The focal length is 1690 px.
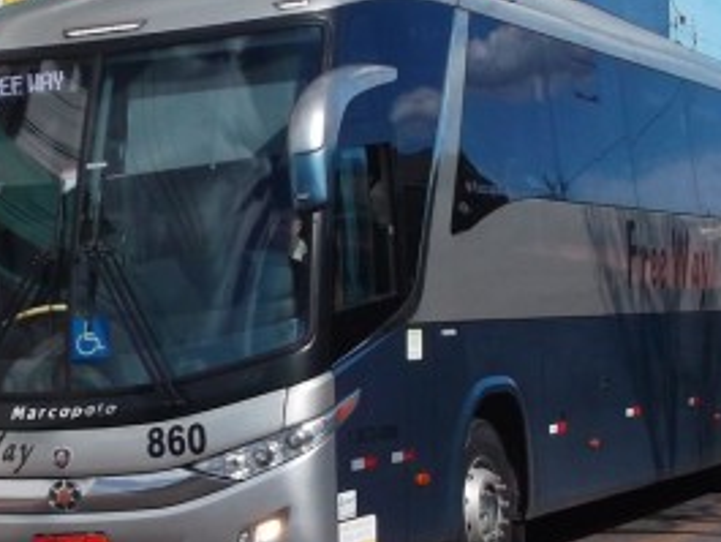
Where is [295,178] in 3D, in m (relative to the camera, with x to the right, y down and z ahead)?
(-0.31, -0.44, 7.98)

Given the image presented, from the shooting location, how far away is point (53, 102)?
9317 mm

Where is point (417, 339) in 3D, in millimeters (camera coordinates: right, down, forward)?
(326, 388, 9660)

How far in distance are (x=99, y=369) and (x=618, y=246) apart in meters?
5.38

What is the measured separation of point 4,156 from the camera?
938 centimetres

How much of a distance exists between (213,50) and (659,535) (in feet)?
20.5

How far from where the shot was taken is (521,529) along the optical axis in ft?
37.7

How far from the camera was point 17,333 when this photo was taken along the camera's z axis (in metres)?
8.96

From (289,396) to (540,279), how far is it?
3297mm

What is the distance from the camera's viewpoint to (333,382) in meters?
8.77

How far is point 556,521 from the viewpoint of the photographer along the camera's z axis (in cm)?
1456

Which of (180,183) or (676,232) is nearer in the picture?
(180,183)

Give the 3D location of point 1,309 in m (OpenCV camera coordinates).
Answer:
(-1.92, 0.20, 9.03)

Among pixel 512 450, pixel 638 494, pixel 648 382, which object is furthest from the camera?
pixel 638 494

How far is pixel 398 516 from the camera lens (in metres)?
9.41

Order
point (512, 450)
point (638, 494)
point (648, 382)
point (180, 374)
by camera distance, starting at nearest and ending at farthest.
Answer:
point (180, 374)
point (512, 450)
point (648, 382)
point (638, 494)

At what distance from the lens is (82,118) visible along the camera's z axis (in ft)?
30.1

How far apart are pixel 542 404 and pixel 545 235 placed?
115 centimetres

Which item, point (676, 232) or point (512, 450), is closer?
point (512, 450)

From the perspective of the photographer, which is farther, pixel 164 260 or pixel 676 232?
pixel 676 232

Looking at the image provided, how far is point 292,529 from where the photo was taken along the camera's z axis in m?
8.61

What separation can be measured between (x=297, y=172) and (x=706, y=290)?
762 cm

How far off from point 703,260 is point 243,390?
23.6 ft
